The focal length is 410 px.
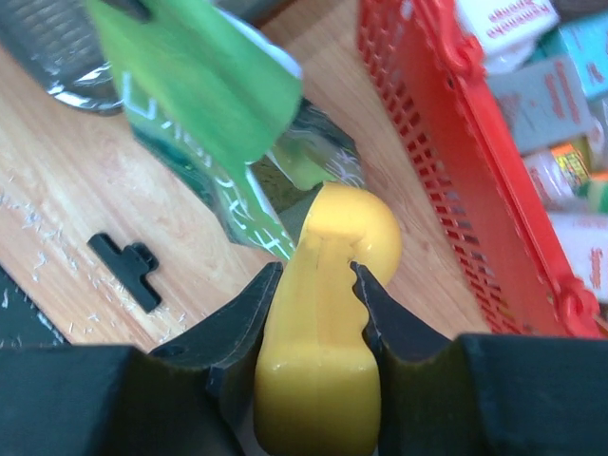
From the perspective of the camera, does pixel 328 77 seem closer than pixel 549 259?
No

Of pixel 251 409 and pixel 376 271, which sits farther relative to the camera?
pixel 376 271

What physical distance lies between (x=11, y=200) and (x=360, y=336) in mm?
486

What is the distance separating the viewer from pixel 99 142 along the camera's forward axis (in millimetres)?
445

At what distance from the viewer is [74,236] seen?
17.53 inches

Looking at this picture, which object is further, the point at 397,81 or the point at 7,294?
the point at 7,294

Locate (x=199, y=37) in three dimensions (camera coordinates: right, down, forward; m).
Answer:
(-0.044, -0.079, 0.169)

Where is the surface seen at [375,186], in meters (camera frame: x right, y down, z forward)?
(0.081, -0.047, 0.461)

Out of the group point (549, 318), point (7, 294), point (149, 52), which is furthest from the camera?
point (7, 294)

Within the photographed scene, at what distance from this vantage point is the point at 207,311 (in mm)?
454

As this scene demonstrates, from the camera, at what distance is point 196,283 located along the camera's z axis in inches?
17.81

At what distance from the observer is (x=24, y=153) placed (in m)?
0.442

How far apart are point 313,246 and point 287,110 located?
64mm

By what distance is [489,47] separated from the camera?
315 millimetres

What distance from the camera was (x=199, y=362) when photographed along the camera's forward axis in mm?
66

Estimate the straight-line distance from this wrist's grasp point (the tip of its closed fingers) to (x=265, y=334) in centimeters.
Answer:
6.1

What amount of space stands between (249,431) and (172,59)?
7.04 inches

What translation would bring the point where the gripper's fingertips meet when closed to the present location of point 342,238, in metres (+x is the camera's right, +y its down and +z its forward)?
(0.019, -0.012, 0.025)

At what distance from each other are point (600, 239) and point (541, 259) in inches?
4.27

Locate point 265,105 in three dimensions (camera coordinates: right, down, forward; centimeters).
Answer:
(-1.7, -5.3, 17.8)

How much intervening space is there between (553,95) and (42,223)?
51.4 cm

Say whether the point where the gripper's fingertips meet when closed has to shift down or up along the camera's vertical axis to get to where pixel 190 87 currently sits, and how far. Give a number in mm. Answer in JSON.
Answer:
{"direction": "up", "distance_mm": 88}

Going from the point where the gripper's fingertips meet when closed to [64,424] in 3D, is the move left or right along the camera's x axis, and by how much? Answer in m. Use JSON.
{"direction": "left", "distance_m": 0.016}

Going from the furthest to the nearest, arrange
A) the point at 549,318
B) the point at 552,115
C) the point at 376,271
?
the point at 552,115 > the point at 549,318 > the point at 376,271

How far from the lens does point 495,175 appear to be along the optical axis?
0.238 meters

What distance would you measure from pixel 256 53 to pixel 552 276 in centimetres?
20.0

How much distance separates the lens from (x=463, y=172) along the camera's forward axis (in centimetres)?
31.3
